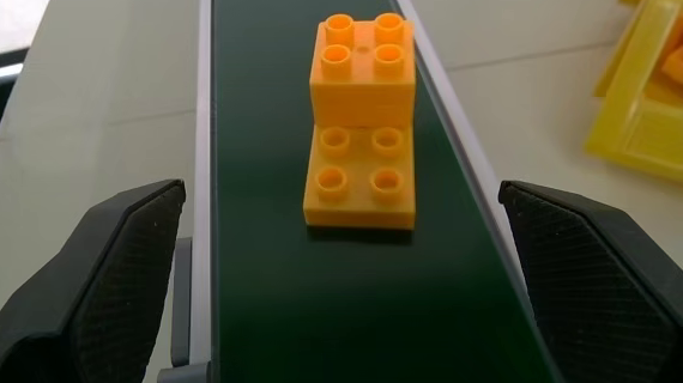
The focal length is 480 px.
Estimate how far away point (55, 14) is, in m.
0.371
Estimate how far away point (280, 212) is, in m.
0.139
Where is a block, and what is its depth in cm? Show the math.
Position in the image: (362, 71)
Opposite edges: (363, 22), (363, 126)
Apparent size = 126 - 22 = 104 px
True size ~ 3.0 cm
Distance = focal length * true size / apparent size = 480 * 3.0 / 104 = 13.8 cm
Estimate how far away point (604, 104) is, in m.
0.192
